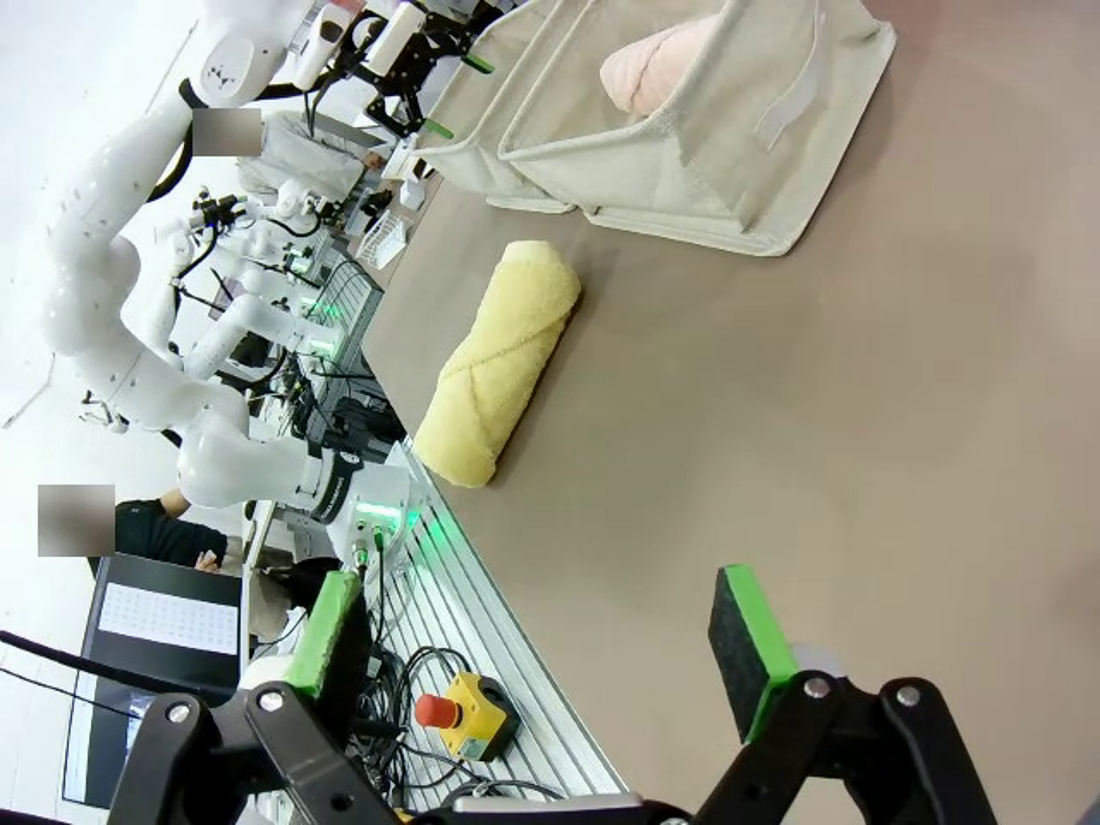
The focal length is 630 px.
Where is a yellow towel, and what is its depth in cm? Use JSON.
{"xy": [499, 361], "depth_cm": 52.7}
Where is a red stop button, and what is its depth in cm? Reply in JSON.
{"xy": [466, 715], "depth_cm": 62.5}
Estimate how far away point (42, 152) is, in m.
3.276
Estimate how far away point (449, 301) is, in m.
0.824
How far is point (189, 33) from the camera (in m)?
3.511
